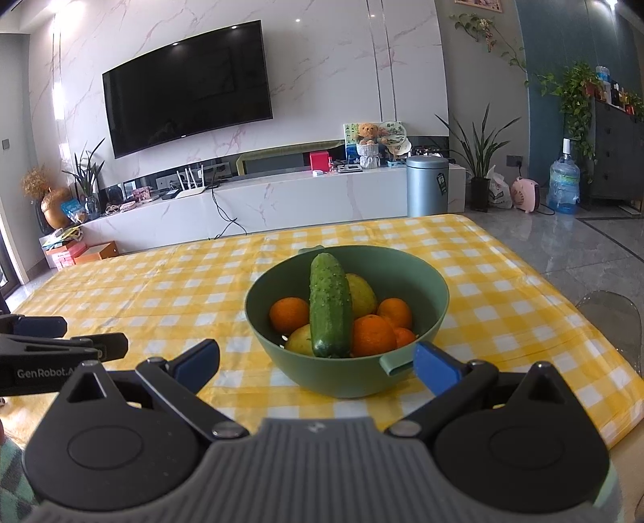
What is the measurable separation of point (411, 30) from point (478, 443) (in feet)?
7.567

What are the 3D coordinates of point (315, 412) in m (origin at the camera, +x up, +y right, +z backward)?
(-0.131, -0.002, -0.260)

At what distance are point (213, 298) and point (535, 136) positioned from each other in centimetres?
262.6

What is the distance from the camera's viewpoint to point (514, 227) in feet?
5.224

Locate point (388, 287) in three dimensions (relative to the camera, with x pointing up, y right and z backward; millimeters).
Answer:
(-21, 87, -363)

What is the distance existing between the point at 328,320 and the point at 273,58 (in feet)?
6.545

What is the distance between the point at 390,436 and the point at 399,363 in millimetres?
149

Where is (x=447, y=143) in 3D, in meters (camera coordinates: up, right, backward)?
(0.916, 0.938, -1.892)

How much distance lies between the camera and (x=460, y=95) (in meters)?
1.726

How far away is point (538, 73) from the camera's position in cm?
151.5

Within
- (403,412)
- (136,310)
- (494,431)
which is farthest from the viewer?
(136,310)

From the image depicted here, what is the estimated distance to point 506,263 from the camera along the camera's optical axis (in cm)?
44.3

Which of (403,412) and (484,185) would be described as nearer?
(403,412)

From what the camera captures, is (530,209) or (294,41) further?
(530,209)

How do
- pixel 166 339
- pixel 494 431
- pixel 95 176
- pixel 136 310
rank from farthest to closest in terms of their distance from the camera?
pixel 95 176 → pixel 136 310 → pixel 166 339 → pixel 494 431

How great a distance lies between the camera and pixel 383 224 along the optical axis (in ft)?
2.141

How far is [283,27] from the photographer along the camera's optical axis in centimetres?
149.3

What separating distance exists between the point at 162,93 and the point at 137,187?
776mm

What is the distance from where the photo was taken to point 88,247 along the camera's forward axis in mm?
1889

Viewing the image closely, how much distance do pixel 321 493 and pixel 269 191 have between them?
1.849 meters

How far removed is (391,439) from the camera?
0.171ft

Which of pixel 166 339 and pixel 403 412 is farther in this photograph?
pixel 166 339

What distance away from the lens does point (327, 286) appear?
0.267 metres
